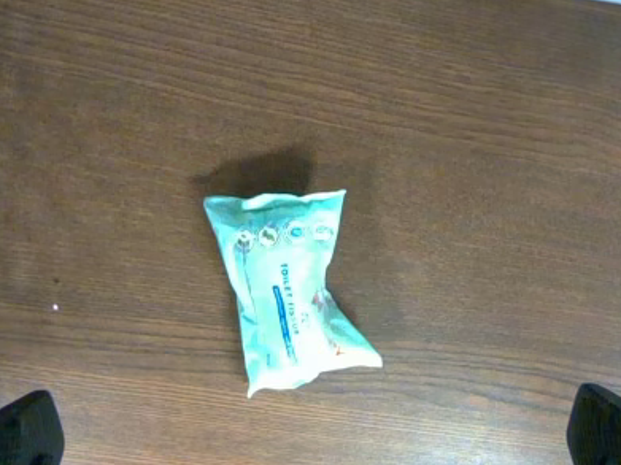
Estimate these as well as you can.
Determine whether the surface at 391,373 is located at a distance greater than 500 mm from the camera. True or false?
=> false
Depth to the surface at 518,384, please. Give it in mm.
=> The camera is 345 mm from the surface at 518,384.
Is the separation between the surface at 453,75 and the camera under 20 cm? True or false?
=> false
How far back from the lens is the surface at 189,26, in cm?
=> I'd estimate 31.6 cm.
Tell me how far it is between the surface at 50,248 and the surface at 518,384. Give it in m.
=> ~0.314 m
